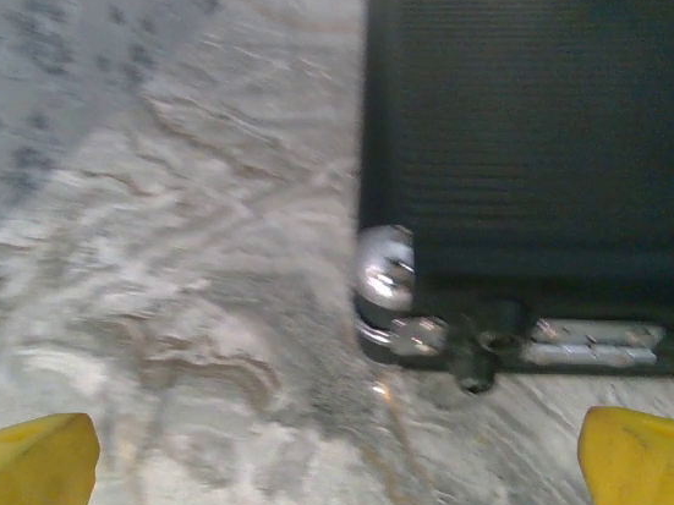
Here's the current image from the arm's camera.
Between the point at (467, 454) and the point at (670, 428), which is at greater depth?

the point at (467, 454)

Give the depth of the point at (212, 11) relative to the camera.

around 41.2 cm

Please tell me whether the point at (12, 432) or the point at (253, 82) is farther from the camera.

the point at (253, 82)

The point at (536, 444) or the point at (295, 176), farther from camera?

the point at (295, 176)

